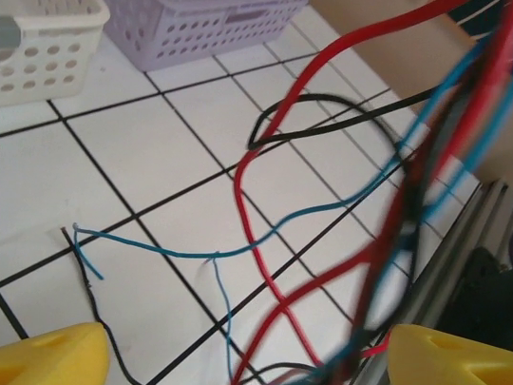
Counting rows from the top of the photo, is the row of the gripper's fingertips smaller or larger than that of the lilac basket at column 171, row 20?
larger
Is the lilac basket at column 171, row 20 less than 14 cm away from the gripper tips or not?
no
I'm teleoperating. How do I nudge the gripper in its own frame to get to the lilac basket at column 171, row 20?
left: 6.4 cm, up: 7.2 cm, forward: 28.7 cm
